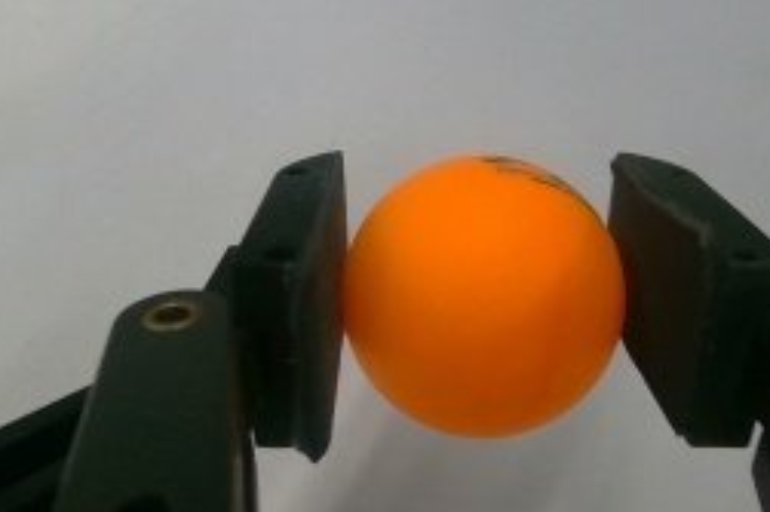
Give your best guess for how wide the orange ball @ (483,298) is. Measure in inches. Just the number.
1.5

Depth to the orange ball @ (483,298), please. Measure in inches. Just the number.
3.2

